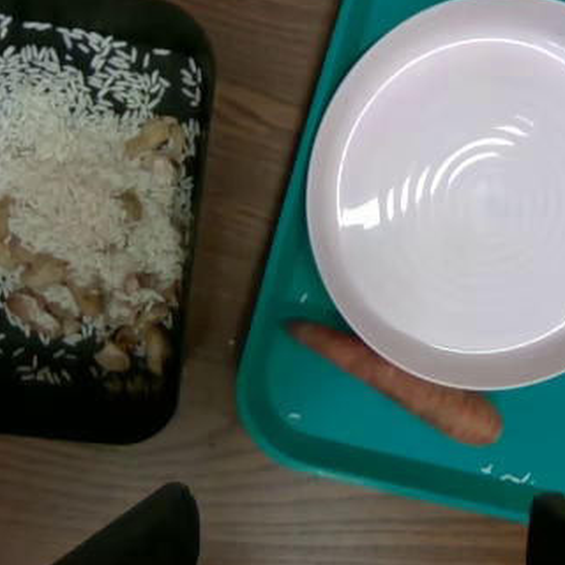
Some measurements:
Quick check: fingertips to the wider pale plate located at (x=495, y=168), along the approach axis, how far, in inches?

~8.6 inches

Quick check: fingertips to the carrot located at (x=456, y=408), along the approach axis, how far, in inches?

~6.6 inches

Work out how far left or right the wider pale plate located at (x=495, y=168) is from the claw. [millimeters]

Right: 66 millimeters

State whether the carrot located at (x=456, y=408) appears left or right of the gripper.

Right

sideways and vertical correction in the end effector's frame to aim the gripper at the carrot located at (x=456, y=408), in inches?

Right: 1.8 inches; down: 3.9 inches

